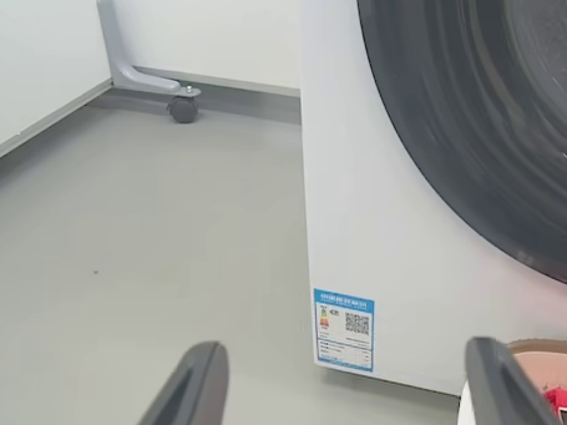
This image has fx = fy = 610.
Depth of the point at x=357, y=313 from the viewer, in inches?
23.3 in
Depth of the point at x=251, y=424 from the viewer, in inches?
24.3 in
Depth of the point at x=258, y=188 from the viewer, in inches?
39.7 in
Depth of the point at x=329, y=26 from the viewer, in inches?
17.8 in
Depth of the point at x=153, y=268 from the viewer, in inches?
33.3 in
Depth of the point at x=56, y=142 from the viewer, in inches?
47.1 in
